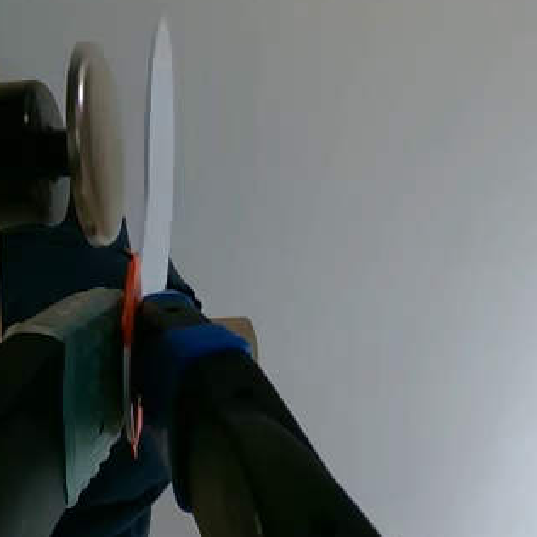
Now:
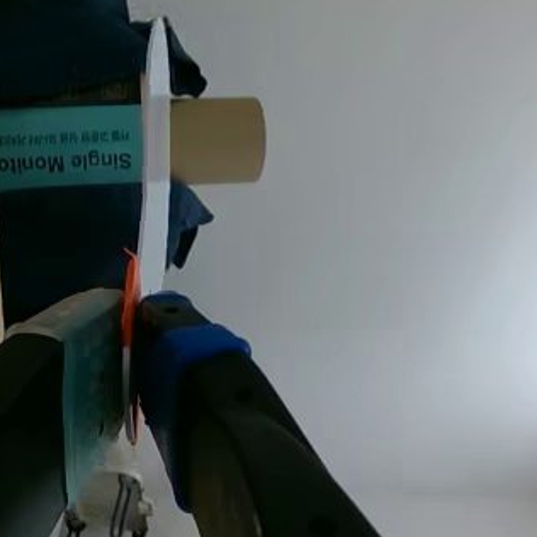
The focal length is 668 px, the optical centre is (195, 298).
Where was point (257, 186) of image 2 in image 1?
hidden
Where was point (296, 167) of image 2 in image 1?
[292, 372]
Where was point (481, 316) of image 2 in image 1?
[494, 514]
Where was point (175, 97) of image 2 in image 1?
hidden
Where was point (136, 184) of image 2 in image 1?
hidden
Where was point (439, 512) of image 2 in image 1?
out of view
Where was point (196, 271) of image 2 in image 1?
hidden
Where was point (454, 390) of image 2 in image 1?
out of view
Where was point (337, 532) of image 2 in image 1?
on the gripper
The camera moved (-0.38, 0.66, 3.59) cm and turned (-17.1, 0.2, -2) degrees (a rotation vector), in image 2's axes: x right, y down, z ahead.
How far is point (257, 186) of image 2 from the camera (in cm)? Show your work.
Match in image 1: hidden, so can't triangulate
Depth by eye ≈ 121.5 cm
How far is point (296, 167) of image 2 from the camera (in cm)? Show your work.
Match in image 1: (292, 372)
Lens distortion: small
With the camera's turn undone = (292, 372) rotated by (17.1, -0.2, 2) degrees = (292, 174)
Shift in y = 174 - 167 = 7 px, too small to triangulate
Depth by eye ≈ 117.7 cm
